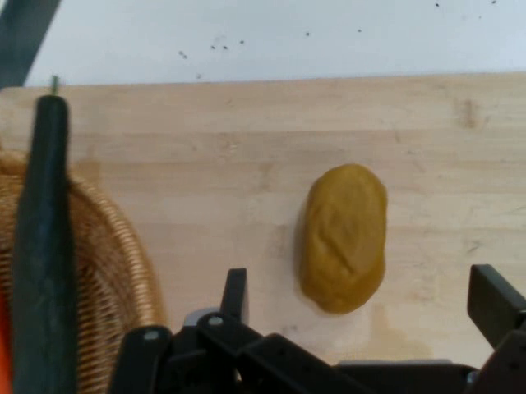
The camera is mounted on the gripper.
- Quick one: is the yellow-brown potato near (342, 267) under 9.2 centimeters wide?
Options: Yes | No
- Yes
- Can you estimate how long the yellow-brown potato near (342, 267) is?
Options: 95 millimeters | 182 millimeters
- 95 millimeters
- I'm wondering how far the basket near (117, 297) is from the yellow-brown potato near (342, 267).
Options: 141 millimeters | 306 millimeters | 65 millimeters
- 141 millimeters
